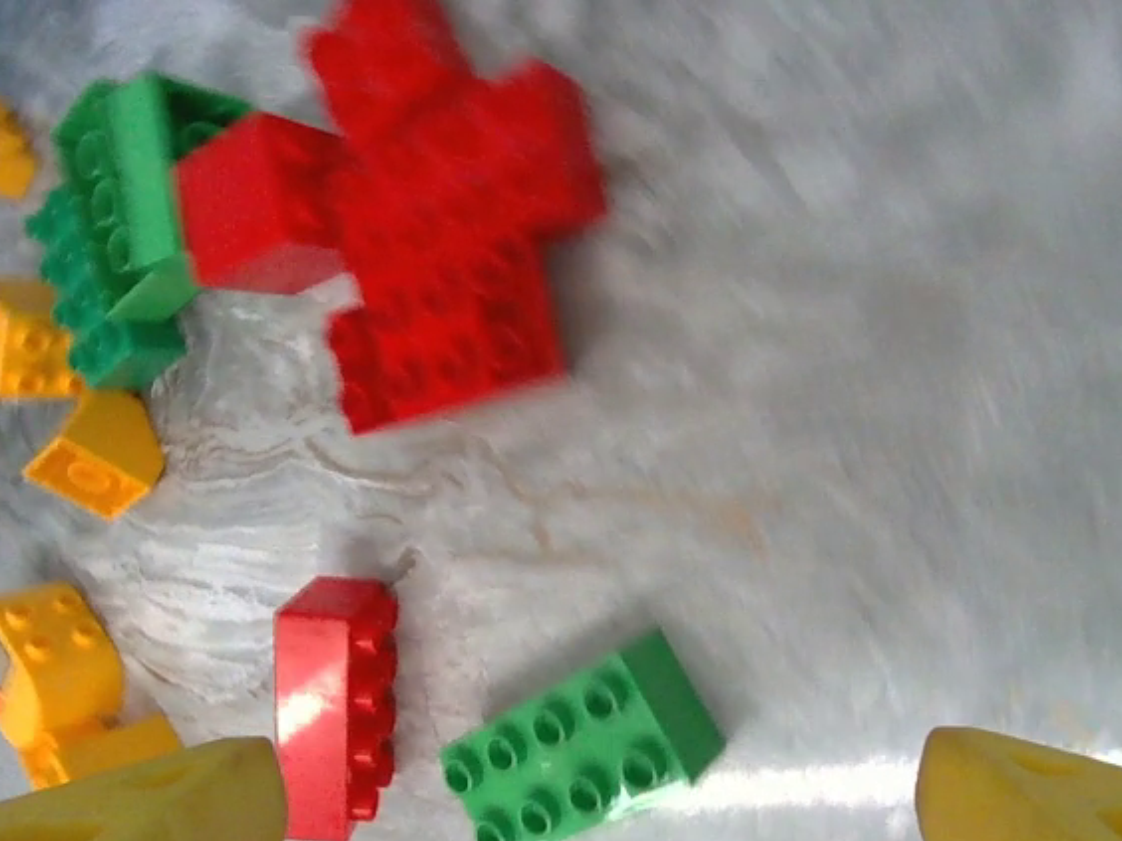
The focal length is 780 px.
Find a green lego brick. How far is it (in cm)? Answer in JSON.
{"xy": [116, 356], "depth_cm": 24.6}
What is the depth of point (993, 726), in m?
0.14
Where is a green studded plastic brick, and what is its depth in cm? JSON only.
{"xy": [623, 734], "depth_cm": 16.5}
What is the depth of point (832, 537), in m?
0.16
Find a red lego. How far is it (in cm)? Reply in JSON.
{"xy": [337, 645], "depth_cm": 19.4}
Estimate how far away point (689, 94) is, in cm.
16.0
